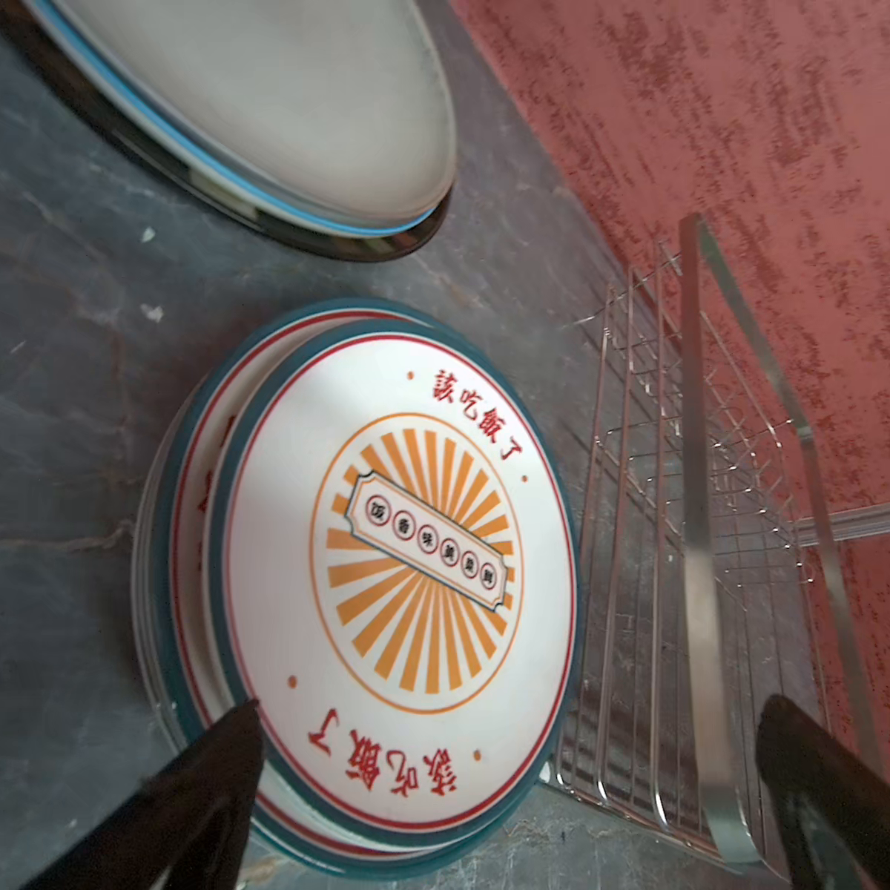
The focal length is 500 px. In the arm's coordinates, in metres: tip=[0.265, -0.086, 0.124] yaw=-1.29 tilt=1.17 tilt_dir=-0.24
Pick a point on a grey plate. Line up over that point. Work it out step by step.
Grey plate: at (281, 101)
Where the gripper would land: (286, 725)
Offset right in the image ~ -0.044 m
Offset up in the image ~ 0.223 m
Image right, in the arm's axes = (cos(yaw), sin(yaw)) = (cos(-1.29), sin(-1.29)) = (0.277, -0.961)
Image up, in the arm's axes = (-sin(yaw), cos(yaw)) = (0.961, 0.277)
Move = offset right * image right + offset up * image up = -0.044 * (0.277, -0.961) + 0.223 * (0.961, 0.277) = (0.202, 0.104) m
New position = tip + move = (0.265, -0.086) + (0.202, 0.104) = (0.467, 0.018) m
Distance to move = sqrt(0.202**2 + 0.104**2) = 0.227 m
Lined up to begin with (within 0.02 m)? 0.227 >= 0.02, so no
